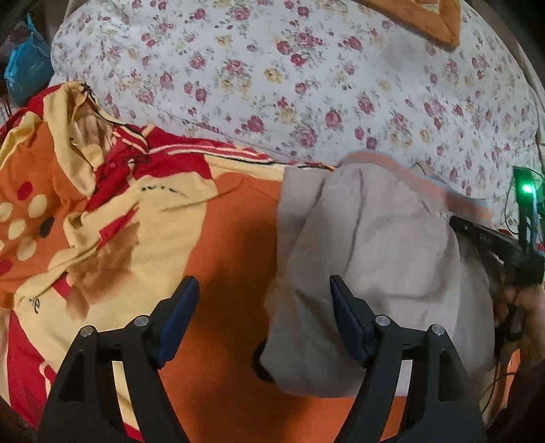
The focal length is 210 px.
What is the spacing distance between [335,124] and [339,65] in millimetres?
95

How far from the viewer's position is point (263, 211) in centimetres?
22.4

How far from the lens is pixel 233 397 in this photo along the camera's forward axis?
109 mm

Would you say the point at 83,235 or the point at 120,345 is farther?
the point at 83,235

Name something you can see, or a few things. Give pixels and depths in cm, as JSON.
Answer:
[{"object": "white floral sheet", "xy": [307, 68], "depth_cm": 23.0}]

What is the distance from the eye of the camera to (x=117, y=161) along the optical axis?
0.243 metres

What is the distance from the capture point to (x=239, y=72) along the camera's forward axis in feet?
0.782

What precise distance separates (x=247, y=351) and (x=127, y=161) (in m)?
0.282

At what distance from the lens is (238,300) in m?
0.158

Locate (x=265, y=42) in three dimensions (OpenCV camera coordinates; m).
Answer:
(0.005, -0.260, 0.220)

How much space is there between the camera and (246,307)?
0.507ft

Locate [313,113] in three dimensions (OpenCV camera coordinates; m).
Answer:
(0.069, -0.149, 0.254)

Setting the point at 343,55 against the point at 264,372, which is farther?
the point at 343,55

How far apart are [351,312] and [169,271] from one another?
14.2 cm

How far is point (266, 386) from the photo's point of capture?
116mm

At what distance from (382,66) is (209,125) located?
288mm

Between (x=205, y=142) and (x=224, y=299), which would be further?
(x=205, y=142)

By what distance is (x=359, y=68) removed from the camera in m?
0.222
